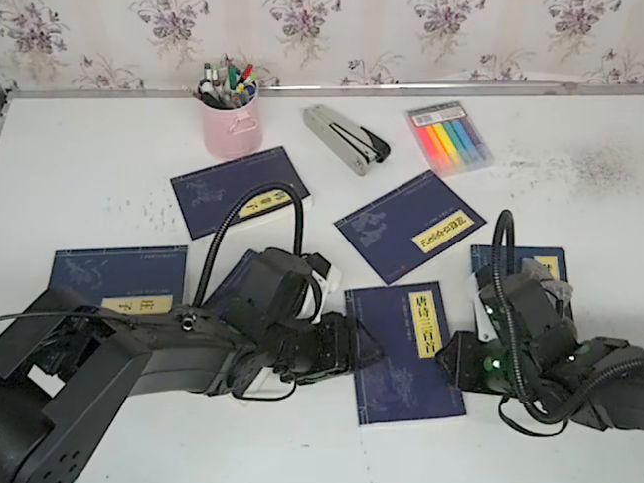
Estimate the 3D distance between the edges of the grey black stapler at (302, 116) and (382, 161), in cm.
15.5
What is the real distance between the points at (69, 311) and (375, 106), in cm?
78.2
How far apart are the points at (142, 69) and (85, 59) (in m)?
0.095
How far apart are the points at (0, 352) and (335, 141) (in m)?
0.711
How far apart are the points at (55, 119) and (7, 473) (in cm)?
83.6
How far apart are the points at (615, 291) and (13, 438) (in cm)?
78.8
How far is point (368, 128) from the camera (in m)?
1.167
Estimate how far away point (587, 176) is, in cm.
113.1
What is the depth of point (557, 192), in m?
1.115
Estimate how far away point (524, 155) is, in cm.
116.0
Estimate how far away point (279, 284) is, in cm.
74.6
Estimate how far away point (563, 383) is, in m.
0.664
